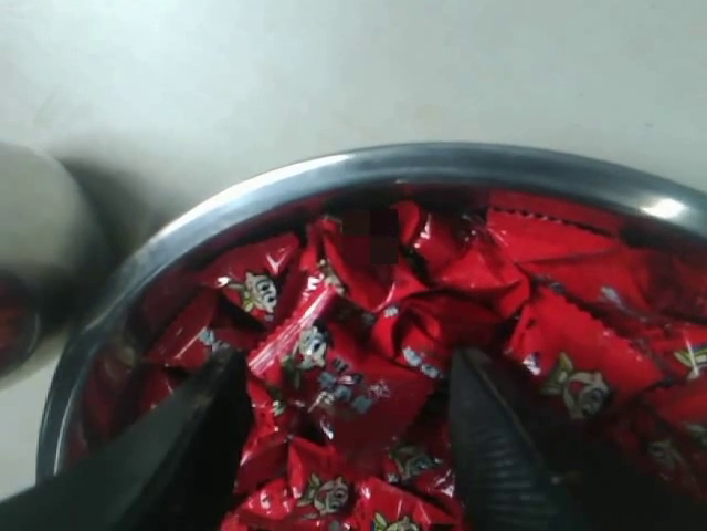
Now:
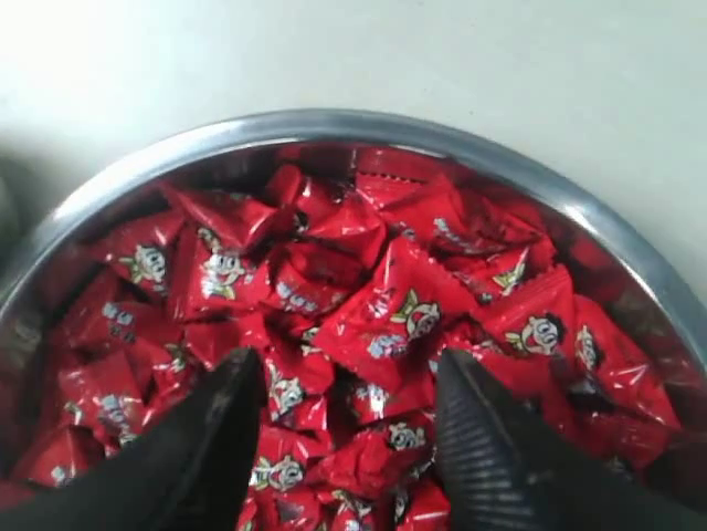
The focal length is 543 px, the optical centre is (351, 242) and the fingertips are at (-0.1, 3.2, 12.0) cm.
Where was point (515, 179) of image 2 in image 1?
out of view
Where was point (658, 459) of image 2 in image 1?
out of view
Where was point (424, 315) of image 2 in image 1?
[586, 387]
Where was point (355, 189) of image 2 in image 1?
[485, 226]
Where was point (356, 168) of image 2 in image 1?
[489, 204]
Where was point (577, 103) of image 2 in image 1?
out of view
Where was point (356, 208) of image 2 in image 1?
[488, 253]
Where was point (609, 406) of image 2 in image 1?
out of view
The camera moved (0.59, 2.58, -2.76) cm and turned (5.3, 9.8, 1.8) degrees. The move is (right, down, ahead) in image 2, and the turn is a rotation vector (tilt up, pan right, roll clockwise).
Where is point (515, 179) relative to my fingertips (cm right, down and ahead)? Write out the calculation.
Match in image 1: out of view, so can't triangulate
Estimated depth ≈ 13.3 cm
Right of the camera = (x − centre x) × depth / focal length = (515 − 351) × 13.3 / 543 = 4.0 cm
Down from the camera = (y − centre y) × depth / focal length = (179 − 242) × 13.3 / 543 = -1.5 cm
From the fingertips = (right, down, depth) − fingertips = (4.0, -1.5, 13.3) − (-0.1, 3.2, 12.0) = (4.1, -4.7, 1.3) cm
If I closed now, would that point be between the fingertips? no
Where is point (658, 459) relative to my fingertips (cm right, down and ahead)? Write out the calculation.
Match in image 1: out of view, so can't triangulate
Estimated depth ≈ 15.2 cm
Right of the camera = (x − centre x) × depth / focal length = (658 − 351) × 15.2 / 543 = 8.6 cm
Down from the camera = (y − centre y) × depth / focal length = (459 − 242) × 15.2 / 543 = 6.1 cm
From the fingertips = (right, down, depth) − fingertips = (8.6, 6.1, 15.2) − (-0.1, 3.2, 12.0) = (8.7, 2.9, 3.2) cm
If I closed now, would that point be between the fingertips? no
